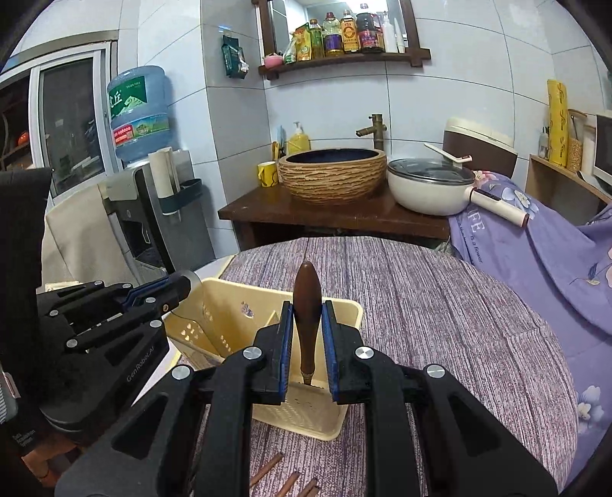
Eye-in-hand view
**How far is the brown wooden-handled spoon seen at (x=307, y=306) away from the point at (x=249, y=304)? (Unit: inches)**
Around 3.9 in, point to point.

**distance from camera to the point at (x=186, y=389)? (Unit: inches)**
2.2 in, roughly.

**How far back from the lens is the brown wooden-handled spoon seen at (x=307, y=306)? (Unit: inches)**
4.5 in, roughly.

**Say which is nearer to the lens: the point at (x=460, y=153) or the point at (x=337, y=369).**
Should be the point at (x=337, y=369).

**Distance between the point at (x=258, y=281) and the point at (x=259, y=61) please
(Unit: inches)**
Close to 43.0 in.

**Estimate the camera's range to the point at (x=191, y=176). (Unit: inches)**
That's 34.9 in.

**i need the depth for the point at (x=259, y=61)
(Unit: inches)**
Maybe 34.9 in.

